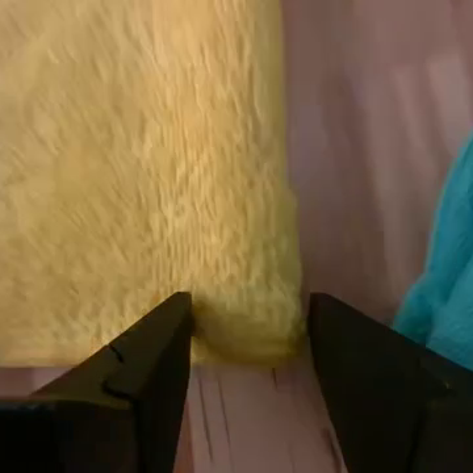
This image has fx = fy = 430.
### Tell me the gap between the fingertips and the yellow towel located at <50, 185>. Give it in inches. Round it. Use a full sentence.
The separation between the fingertips and the yellow towel located at <50, 185> measures 3 inches.

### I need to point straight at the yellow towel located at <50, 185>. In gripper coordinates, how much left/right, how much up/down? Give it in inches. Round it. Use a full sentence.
The gripper should go 2 inches to the left and 1 inch up.

